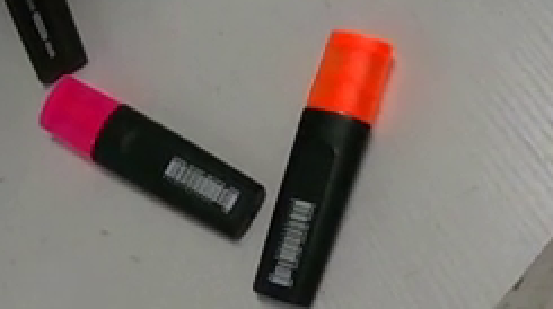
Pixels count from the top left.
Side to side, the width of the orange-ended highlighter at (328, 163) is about 3 cm.
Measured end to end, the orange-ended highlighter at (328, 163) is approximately 11 cm.
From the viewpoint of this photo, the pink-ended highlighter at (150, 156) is 36 cm away.
